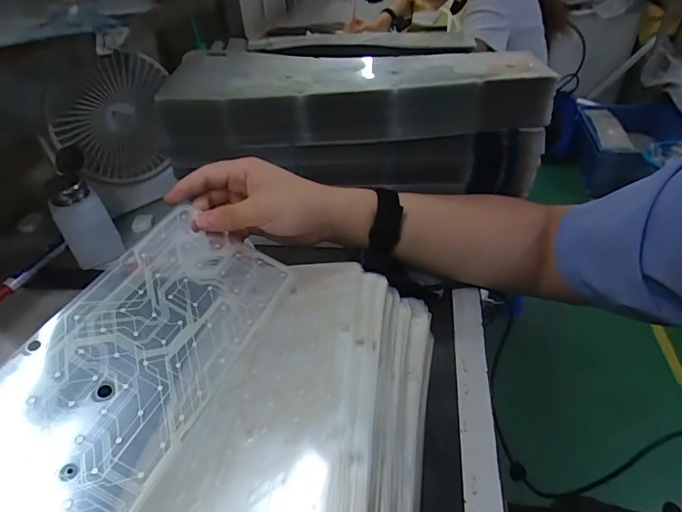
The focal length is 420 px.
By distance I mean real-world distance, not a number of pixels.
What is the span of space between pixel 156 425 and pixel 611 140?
105.04 inches

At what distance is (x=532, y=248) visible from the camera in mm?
412

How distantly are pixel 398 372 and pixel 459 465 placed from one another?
7.7cm

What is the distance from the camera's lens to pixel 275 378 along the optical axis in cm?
29.8

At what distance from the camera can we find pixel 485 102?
1.469 feet

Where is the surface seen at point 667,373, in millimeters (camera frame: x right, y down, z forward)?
(991, 356, 1286)

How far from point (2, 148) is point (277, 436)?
0.61 metres

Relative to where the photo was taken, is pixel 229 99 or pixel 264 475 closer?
pixel 264 475

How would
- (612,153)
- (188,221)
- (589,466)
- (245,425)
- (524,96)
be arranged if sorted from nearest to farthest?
(245,425) < (188,221) < (524,96) < (589,466) < (612,153)

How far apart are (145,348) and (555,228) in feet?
1.22

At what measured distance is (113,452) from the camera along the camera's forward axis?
0.25m

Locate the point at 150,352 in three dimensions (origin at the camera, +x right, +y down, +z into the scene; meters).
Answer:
(-0.133, 0.068, 0.297)

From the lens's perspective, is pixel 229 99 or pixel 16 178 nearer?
pixel 229 99

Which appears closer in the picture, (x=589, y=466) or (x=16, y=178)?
(x=16, y=178)

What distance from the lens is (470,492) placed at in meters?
0.29

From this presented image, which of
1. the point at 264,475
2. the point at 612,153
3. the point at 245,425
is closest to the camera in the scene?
the point at 264,475

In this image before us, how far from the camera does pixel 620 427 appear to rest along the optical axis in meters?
1.30

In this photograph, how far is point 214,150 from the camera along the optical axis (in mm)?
514

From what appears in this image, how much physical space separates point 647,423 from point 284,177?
1456 mm

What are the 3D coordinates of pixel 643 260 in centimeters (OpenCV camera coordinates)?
(22.1, 0.3, 31.0)

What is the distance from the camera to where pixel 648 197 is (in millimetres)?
321

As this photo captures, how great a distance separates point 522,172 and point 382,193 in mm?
176

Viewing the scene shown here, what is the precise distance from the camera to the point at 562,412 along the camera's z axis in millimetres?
1343
